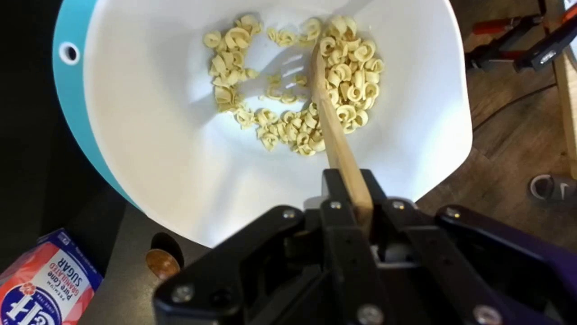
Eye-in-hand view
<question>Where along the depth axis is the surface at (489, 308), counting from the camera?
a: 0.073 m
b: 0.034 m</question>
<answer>a: 0.073 m</answer>
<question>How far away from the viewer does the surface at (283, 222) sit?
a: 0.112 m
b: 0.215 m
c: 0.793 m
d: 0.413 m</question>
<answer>a: 0.112 m</answer>
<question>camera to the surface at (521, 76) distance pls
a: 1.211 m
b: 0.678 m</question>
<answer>a: 1.211 m</answer>
